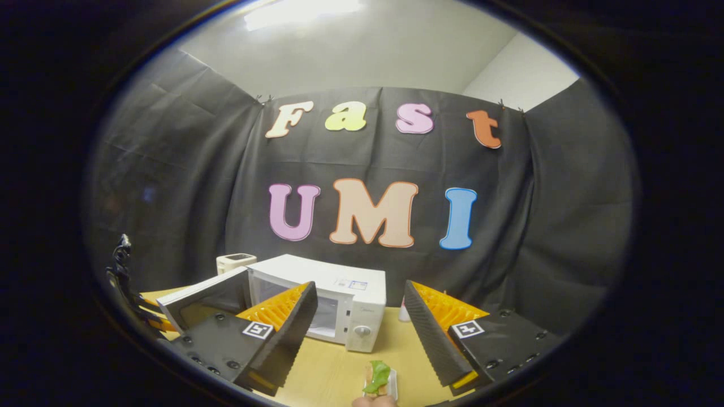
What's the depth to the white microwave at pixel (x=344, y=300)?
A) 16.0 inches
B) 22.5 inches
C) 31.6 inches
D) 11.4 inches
A
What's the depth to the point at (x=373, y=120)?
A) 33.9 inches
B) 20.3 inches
A
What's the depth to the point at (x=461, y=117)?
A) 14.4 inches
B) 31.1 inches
B
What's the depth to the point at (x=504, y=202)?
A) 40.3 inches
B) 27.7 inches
B
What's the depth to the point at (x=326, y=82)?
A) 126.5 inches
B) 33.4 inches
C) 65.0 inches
C
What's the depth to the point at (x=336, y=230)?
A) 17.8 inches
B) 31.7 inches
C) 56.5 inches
B
